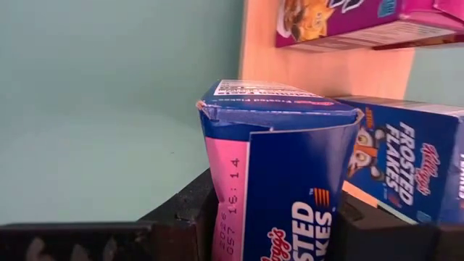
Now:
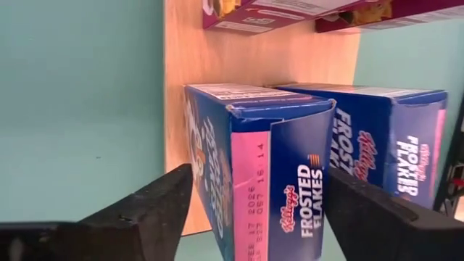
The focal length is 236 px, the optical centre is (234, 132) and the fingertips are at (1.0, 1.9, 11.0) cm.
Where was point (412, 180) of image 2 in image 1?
out of view
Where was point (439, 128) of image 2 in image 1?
out of view
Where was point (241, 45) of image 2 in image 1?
[304, 61]
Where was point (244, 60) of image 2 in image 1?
[306, 73]
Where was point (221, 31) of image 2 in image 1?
[290, 49]
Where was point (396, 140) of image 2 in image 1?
[460, 154]
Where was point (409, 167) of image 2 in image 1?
out of view
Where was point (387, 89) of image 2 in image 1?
[451, 107]
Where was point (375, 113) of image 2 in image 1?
[439, 129]
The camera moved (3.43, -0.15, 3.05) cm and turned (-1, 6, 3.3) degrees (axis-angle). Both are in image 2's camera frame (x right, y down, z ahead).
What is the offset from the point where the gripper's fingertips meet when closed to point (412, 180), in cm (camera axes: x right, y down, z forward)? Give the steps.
Match in image 1: out of view, so can't triangulate
Estimated depth ≈ 11.8 cm
Right of the camera = (x - centre x) · depth / focal length = (412 - 234) · 11.8 / 236 = 8.9 cm
Down from the camera = (y - centre y) · depth / focal length = (180 - 132) · 11.8 / 236 = 2.4 cm
From the fingertips = (right, down, depth) - fingertips = (8.9, 2.4, 11.8) - (1.0, 1.9, 11.0) = (7.9, 0.5, 0.8) cm
Would closing now pinch that exact spot? no
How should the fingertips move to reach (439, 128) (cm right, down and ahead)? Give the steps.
Match in image 1: out of view, so can't triangulate
Estimated depth ≈ 11.9 cm
Right of the camera ≈ 10.5 cm
Down from the camera ≈ -0.2 cm
From the fingertips = (right, down, depth) - fingertips = (10.5, -0.2, 11.9) - (1.0, 1.9, 11.0) = (9.5, -2.1, 0.9) cm
Would closing now pinch that exact spot? no
